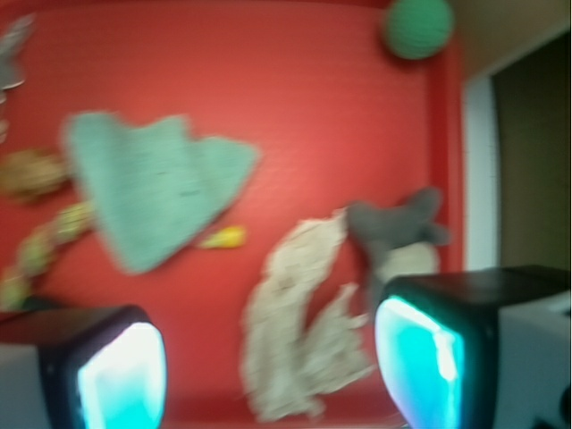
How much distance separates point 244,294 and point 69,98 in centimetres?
18.9

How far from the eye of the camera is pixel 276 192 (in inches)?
8.21

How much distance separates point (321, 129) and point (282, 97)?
0.118 feet

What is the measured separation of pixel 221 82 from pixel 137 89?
6.0 cm

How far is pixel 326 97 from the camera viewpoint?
0.214 metres

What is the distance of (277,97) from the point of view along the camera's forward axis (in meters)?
0.211

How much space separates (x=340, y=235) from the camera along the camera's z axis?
0.666ft

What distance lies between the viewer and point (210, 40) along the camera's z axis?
209mm

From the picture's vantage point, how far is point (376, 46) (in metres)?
0.216

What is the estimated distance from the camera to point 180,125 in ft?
0.639

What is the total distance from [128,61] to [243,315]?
200 mm

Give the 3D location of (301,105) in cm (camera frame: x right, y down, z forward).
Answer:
(2.2, -8.2, 21.2)

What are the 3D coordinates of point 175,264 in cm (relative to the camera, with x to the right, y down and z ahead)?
(-6.6, 3.2, 20.3)

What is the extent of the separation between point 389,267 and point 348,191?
0.059 m

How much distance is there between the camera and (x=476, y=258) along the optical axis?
8.61 inches

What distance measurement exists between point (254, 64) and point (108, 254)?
170mm

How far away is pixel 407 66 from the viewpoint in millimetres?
215

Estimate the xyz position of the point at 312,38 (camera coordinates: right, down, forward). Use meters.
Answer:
(0.030, -0.134, 0.214)
